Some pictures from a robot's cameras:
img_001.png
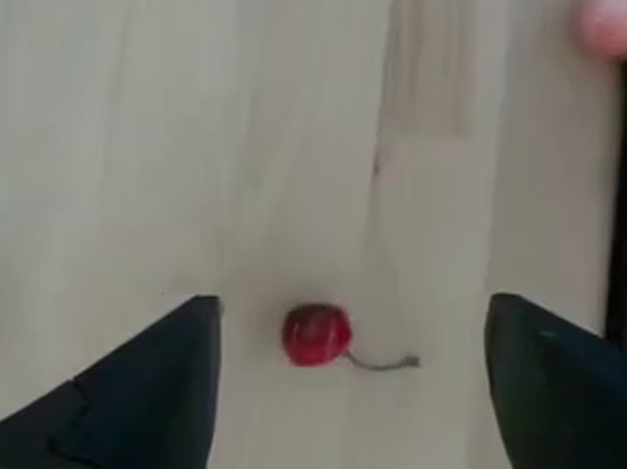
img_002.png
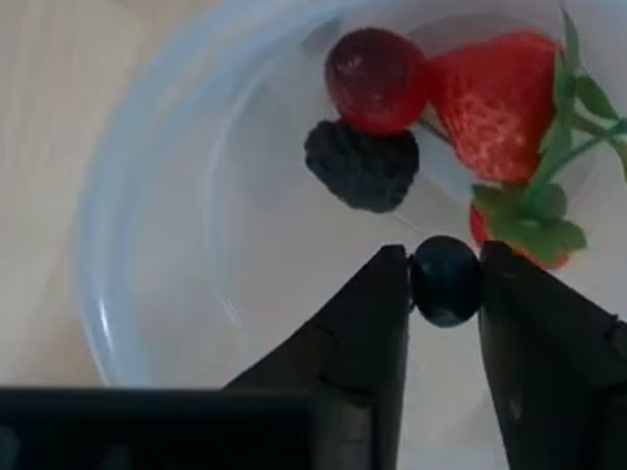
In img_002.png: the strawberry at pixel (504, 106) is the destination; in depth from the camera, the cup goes closer
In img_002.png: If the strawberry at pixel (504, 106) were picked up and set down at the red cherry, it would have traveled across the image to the left.
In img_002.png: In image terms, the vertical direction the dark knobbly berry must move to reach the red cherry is up.
